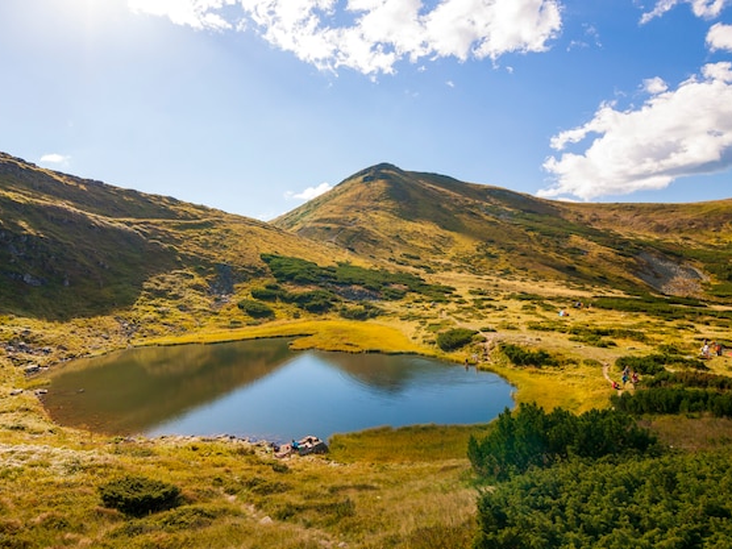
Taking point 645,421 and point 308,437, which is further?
point 308,437

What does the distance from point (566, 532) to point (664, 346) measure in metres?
66.9

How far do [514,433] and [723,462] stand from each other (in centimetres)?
882

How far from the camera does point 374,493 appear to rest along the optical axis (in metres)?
25.6

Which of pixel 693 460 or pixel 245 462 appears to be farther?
pixel 245 462

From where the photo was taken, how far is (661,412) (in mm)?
37026

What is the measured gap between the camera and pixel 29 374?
6012cm

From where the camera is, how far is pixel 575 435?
21985 mm

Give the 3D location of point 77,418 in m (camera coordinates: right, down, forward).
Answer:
(-31.98, 15.94, 45.02)

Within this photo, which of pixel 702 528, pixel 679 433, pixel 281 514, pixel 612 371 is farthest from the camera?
pixel 612 371

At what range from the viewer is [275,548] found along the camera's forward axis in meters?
16.4

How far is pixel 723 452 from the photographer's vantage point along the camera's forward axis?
2013 centimetres

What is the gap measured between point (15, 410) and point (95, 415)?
25.7ft

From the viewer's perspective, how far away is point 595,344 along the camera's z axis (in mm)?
71459

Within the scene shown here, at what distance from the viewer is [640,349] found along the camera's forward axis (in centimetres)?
6771

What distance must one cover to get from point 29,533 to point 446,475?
22.1 metres

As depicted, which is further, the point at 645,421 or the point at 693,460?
the point at 645,421

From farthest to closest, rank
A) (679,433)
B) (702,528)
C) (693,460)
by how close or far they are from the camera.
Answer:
(679,433)
(693,460)
(702,528)

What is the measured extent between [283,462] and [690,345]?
68.2 meters

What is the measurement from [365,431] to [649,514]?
109ft

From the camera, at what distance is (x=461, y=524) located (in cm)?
1666

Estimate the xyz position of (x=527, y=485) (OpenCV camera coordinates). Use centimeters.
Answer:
(632, 830, 1668)

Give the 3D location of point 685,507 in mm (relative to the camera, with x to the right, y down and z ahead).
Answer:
(10153, 7447, 13721)
